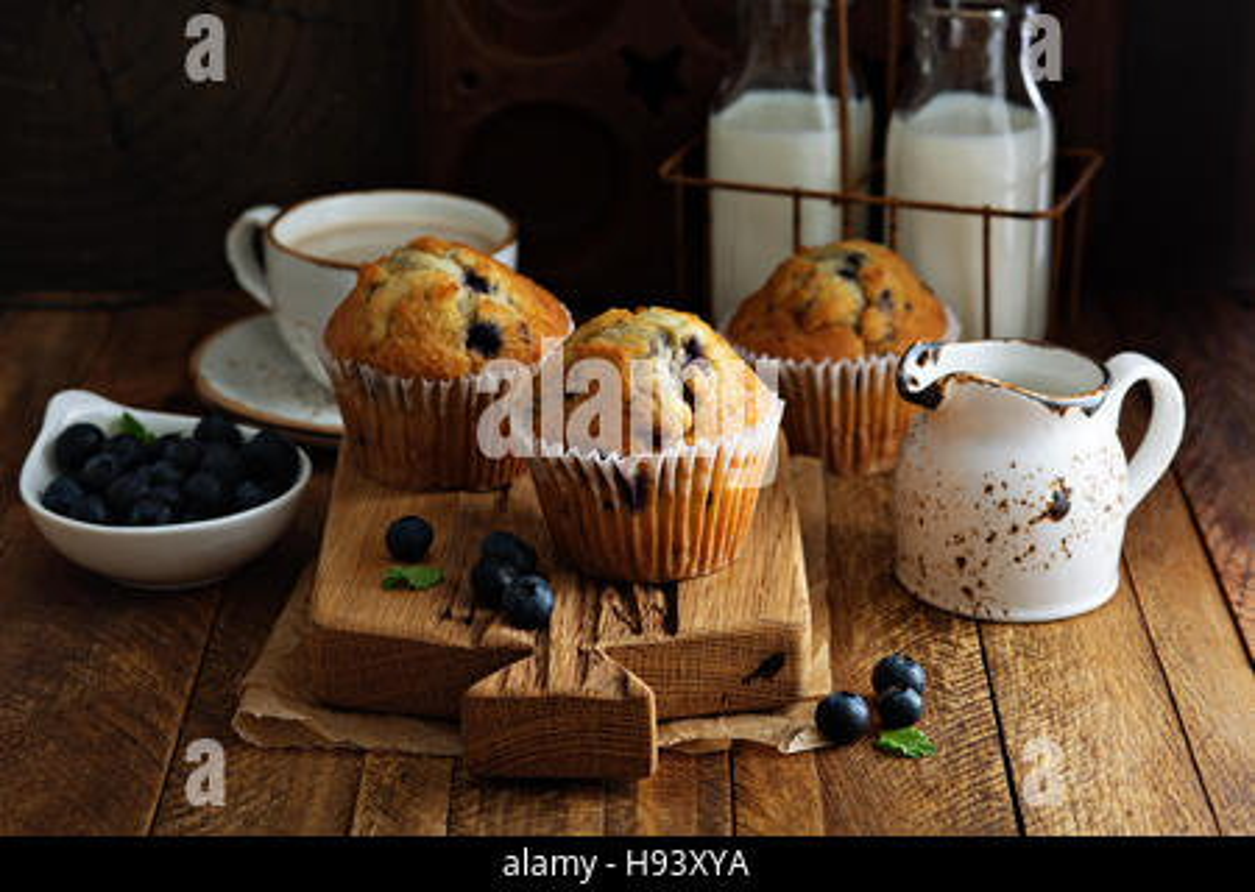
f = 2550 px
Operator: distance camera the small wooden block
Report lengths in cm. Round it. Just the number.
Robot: 73
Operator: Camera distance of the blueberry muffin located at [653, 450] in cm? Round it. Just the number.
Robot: 75
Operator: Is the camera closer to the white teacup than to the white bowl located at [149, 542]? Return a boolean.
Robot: False
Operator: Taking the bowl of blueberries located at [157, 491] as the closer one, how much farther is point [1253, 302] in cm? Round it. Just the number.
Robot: 22
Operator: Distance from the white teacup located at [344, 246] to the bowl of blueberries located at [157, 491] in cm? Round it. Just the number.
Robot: 17
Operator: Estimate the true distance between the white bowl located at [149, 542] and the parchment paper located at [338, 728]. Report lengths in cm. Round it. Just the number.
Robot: 10
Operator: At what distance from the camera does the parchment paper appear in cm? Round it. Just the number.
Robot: 75
